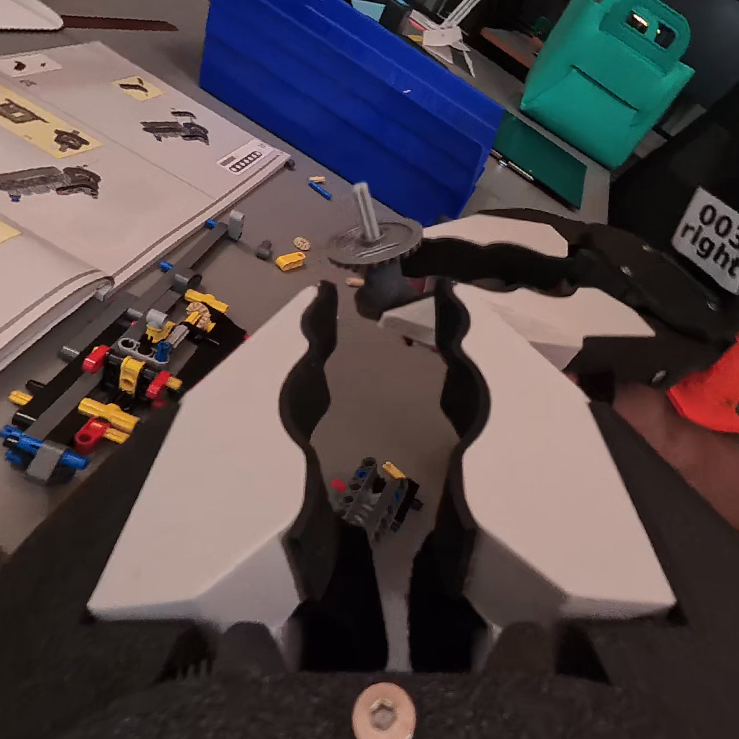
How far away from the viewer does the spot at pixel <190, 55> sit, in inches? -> About 21.9 in
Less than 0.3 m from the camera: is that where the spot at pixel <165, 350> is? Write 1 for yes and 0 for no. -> 1
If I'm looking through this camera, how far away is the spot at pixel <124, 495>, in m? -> About 0.079 m
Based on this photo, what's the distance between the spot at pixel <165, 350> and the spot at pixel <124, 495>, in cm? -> About 16.9 cm
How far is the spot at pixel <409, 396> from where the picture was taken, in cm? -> About 34.3 cm
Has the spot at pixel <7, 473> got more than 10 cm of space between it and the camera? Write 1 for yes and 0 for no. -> 1
